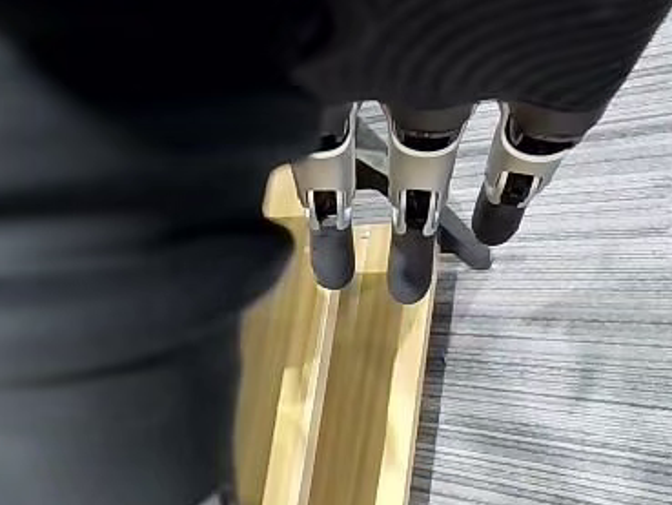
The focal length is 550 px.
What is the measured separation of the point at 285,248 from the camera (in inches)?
2.69

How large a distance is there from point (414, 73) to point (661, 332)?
0.563 m

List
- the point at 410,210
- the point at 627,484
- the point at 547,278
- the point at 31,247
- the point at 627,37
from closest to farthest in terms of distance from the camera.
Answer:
the point at 31,247, the point at 627,37, the point at 410,210, the point at 627,484, the point at 547,278

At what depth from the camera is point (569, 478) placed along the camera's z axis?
538 millimetres

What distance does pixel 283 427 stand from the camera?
0.413 meters

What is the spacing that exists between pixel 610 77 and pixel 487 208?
0.084 m

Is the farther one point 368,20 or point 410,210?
point 410,210

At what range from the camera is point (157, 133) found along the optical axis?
0.167ft

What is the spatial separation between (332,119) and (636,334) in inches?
21.77

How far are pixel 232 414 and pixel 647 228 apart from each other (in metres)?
0.603

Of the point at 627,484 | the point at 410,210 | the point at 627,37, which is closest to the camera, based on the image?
the point at 627,37

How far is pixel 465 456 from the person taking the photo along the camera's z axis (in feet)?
1.995

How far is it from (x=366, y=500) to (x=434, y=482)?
0.112m

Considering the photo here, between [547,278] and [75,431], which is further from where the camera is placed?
[547,278]

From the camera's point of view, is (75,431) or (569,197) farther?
(569,197)

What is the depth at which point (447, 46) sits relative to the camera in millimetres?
69

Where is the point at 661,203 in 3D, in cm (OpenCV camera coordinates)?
(34.0, -5.1, 56.4)

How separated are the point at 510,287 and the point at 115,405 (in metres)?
0.623

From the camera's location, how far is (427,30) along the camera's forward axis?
0.067m

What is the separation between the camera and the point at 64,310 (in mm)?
51

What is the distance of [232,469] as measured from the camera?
0.071 metres

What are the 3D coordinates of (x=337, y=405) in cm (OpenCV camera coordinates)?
(0.1, 16.7, 58.7)

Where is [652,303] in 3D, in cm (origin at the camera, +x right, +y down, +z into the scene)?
(32.3, 5.2, 54.2)
